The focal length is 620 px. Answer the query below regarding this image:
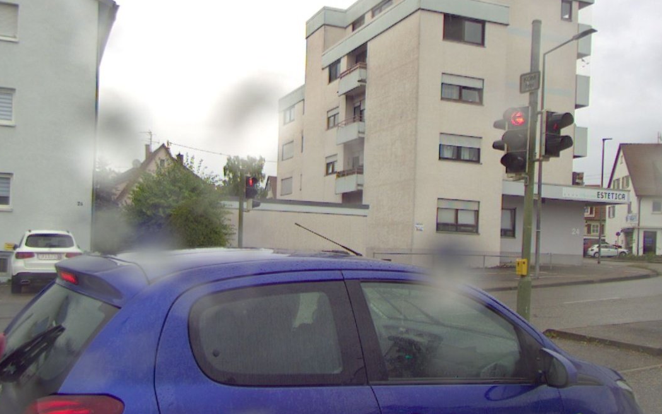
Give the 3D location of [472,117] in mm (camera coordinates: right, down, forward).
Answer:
(6809, -4163, 31685)

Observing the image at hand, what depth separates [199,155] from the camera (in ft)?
63.1

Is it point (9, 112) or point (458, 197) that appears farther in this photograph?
point (458, 197)

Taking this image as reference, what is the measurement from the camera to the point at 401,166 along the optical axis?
30.7m

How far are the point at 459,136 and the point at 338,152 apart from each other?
26.5 ft

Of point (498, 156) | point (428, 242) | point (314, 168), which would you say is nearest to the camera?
point (498, 156)

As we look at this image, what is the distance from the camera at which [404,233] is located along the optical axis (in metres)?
30.2

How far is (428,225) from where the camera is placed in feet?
99.3

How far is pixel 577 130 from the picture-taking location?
3696cm

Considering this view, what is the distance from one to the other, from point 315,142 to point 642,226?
2149 inches

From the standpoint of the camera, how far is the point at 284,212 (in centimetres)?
2004

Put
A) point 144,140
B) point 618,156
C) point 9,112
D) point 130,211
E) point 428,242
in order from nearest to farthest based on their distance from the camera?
1. point 130,211
2. point 9,112
3. point 428,242
4. point 144,140
5. point 618,156

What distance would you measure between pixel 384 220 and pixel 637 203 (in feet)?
167

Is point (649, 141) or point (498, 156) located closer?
point (498, 156)

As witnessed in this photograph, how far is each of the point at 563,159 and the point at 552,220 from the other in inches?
131

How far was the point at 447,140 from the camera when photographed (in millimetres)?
31206

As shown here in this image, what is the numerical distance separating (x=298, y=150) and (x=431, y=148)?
18.9 metres

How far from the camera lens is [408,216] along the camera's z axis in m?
29.9

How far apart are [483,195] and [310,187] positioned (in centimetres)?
1241

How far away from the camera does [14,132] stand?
19.1m

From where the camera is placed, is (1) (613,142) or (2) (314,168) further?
(1) (613,142)

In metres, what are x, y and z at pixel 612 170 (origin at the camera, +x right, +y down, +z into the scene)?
(33.35, -4.11, 79.09)

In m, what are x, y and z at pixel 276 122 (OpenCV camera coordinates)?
(-4.67, -6.75, 52.41)
